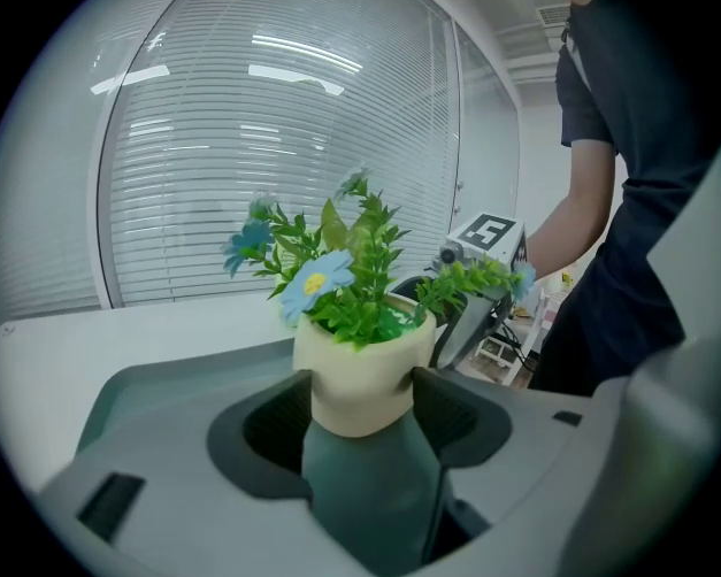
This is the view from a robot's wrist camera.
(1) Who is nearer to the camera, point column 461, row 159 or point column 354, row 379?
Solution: point column 354, row 379
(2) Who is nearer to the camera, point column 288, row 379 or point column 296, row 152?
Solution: point column 288, row 379
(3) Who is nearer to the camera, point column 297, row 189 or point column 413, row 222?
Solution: point column 297, row 189
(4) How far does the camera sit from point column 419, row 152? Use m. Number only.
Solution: 0.399
